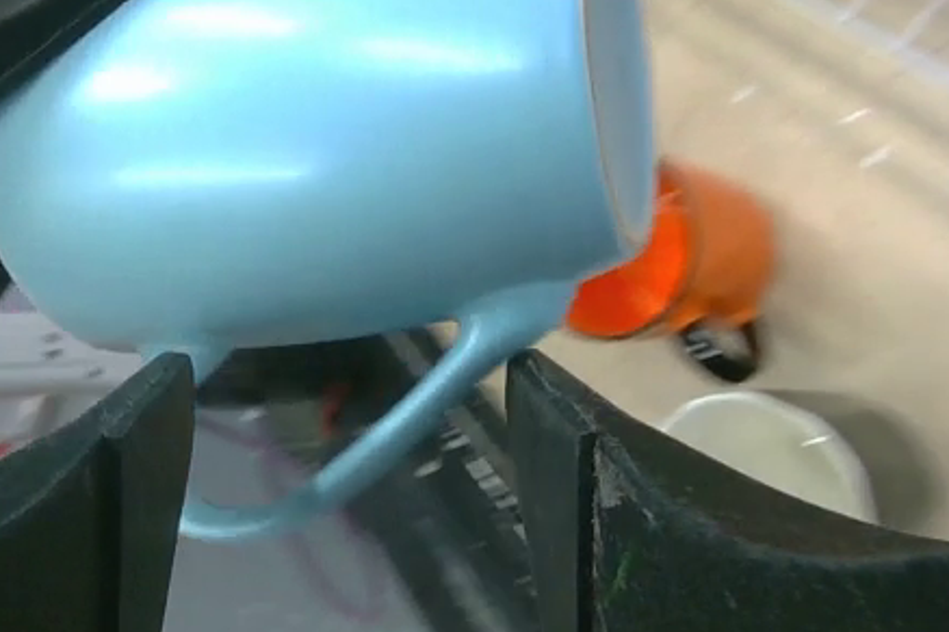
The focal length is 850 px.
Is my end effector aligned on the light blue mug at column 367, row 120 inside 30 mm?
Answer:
no
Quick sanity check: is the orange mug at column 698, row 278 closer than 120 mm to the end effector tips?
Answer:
no
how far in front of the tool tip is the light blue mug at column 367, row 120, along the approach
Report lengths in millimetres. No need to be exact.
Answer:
8 mm
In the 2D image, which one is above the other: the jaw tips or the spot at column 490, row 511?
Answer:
the jaw tips
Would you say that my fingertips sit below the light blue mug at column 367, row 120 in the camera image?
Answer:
yes
